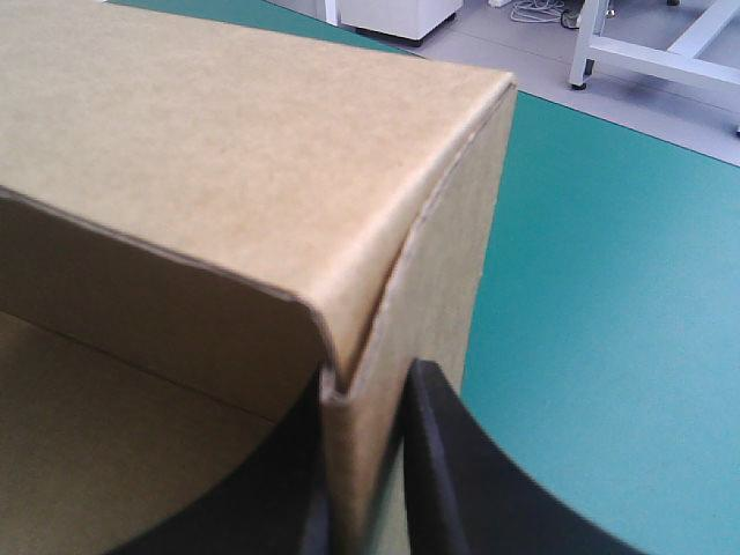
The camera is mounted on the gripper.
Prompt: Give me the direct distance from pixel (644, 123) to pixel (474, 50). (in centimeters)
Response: 61.2 cm

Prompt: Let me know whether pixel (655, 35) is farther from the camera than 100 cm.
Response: Yes

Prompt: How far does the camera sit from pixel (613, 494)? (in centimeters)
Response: 23.2 cm

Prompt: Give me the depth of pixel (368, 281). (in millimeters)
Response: 84 mm

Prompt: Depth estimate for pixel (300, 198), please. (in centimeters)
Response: 9.2 cm

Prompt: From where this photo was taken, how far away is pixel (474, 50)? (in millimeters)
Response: 1920 mm

